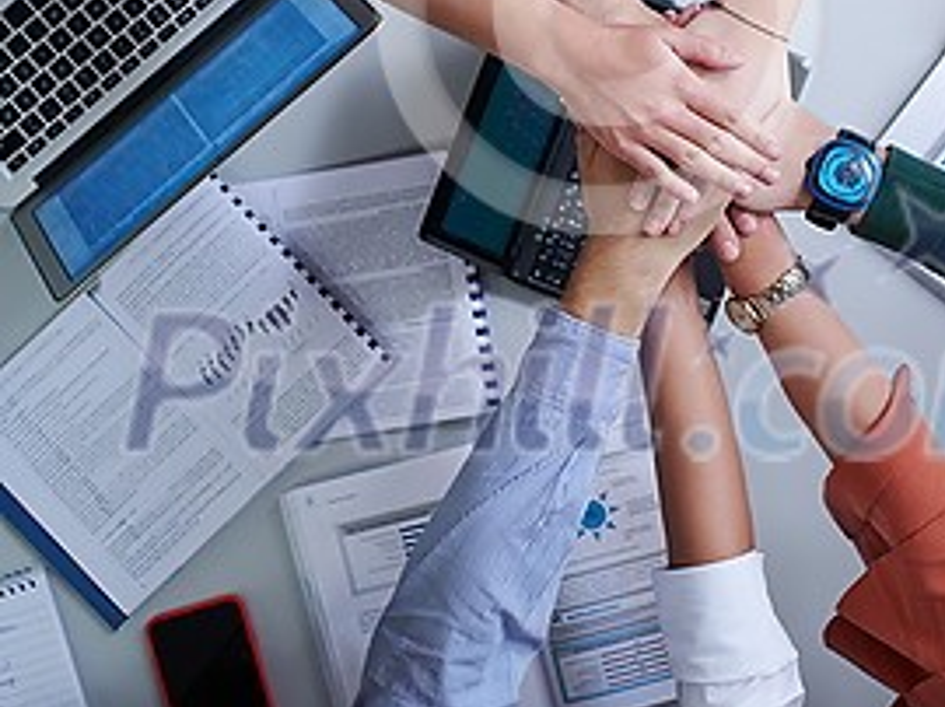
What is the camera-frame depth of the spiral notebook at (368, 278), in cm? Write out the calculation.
Edge pixels: (332, 169), (429, 428)
Real size across the view ≈ 19.5 cm
Size in pixels = √((429 − 332)² + (428 − 169)²) = 277 px
Focal length ≈ 1880 px
Depth = focal length × real size ÷ size in pixels = 1880 × 19.5 ÷ 277 = 132.3 cm
